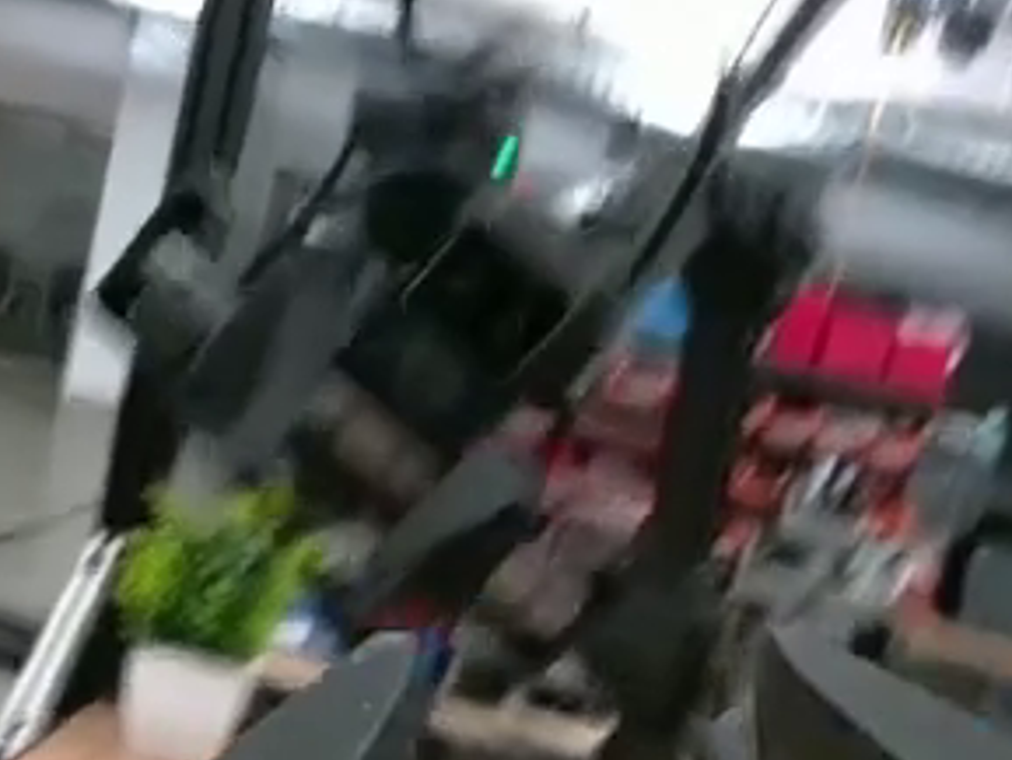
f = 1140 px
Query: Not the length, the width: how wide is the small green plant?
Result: 10.7 cm
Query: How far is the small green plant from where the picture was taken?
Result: 66.2 cm
